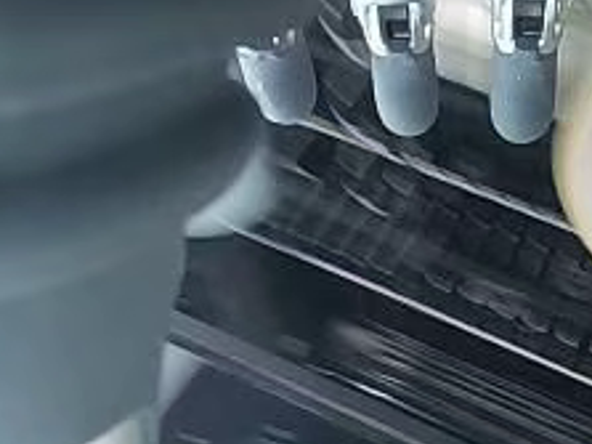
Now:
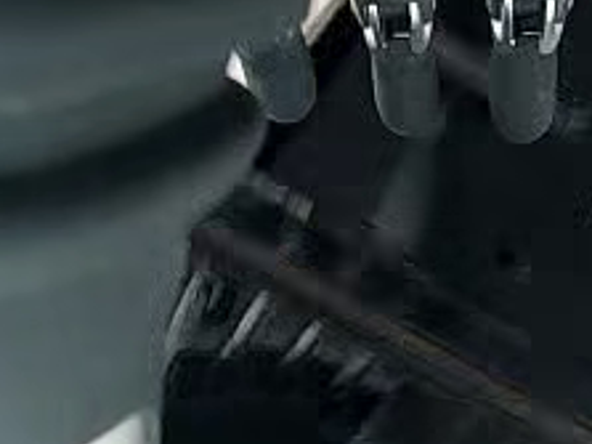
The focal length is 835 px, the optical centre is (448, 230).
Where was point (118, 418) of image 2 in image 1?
on the gripper
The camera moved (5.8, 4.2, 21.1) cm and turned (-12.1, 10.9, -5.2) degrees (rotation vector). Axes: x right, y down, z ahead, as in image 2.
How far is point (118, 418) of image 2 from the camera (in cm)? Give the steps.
In image 1: it moves with the camera, so can't triangulate
Depth by eye ≈ 6.8 cm
